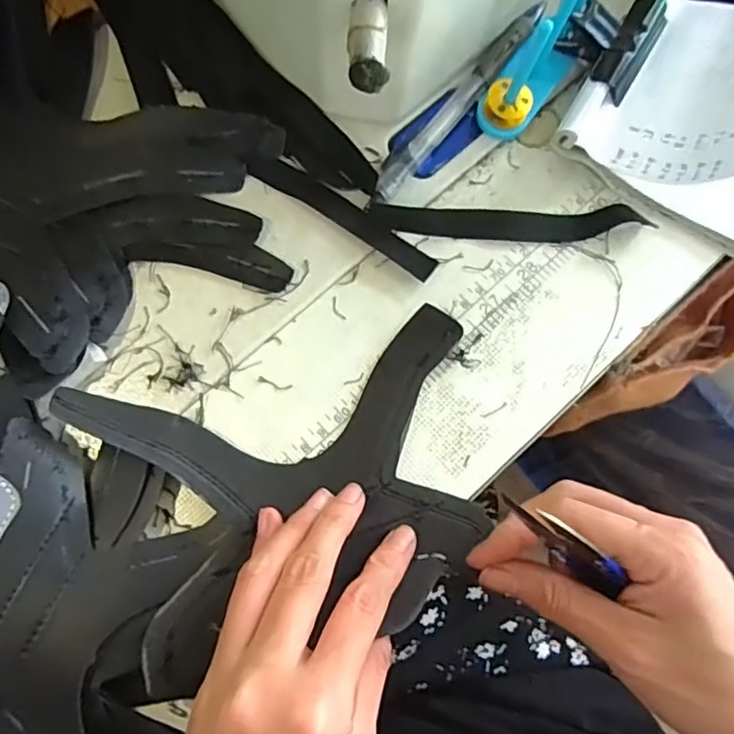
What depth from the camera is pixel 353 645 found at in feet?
0.65

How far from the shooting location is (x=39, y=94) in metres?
0.28

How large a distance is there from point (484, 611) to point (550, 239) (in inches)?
10.12

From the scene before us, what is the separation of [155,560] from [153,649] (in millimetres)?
34

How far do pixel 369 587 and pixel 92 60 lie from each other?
277 mm

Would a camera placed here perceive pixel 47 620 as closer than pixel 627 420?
Yes

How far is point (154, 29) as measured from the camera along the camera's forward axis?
295 millimetres

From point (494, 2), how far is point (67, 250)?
220 millimetres

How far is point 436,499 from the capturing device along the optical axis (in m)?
0.25

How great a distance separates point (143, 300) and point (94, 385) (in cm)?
4.4

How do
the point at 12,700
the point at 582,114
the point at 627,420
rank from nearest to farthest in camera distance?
the point at 12,700
the point at 582,114
the point at 627,420

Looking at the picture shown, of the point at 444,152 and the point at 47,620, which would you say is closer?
the point at 47,620

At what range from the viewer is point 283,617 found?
7.82 inches

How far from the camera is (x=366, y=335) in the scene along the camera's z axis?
27.8cm

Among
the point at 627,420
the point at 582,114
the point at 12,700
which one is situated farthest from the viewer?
the point at 627,420

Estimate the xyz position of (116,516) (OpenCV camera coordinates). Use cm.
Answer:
(-10.4, 6.2, 25.0)

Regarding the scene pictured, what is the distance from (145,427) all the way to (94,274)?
73 mm

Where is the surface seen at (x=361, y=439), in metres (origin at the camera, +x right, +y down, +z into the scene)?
(-0.002, 0.032, 0.263)

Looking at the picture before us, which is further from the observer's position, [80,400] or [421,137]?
[421,137]

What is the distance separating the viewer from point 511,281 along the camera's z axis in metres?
0.28

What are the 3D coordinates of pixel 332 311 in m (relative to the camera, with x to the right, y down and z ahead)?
(-0.016, -0.026, 0.283)

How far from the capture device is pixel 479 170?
30.1 centimetres

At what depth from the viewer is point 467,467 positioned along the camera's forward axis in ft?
0.85
